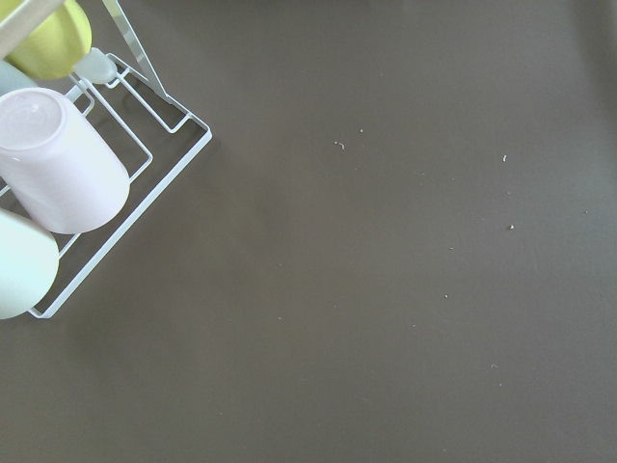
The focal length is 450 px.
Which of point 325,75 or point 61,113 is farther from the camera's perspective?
point 325,75

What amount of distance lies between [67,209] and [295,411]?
0.242 m

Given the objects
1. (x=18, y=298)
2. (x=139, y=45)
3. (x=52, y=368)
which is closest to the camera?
(x=18, y=298)

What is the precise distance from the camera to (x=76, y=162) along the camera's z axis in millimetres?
278

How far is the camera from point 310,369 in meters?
0.396

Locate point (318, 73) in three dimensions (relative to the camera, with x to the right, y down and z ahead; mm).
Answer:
(10, -164, 459)

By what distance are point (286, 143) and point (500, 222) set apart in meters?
0.223

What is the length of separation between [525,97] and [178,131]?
0.357 metres

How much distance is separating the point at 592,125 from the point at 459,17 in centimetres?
18.1

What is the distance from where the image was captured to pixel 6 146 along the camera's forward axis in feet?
0.842

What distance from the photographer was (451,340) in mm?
410

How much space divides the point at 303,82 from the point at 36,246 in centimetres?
28.7

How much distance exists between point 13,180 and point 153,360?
0.620 ft

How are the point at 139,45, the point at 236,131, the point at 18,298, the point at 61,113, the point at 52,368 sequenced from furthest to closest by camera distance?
the point at 236,131 > the point at 52,368 > the point at 139,45 > the point at 18,298 > the point at 61,113

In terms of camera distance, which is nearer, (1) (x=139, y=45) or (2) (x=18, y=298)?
(2) (x=18, y=298)

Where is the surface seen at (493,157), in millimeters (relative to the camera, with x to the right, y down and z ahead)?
(185, -77, 452)

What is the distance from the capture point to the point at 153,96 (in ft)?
1.448

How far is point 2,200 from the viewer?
0.410 m

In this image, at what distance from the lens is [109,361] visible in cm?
38.7

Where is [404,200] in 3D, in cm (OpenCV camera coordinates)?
(9.3, -3.3, 43.6)

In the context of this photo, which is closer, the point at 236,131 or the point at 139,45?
the point at 139,45

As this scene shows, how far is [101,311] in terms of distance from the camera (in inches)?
15.58

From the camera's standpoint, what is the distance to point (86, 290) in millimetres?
398
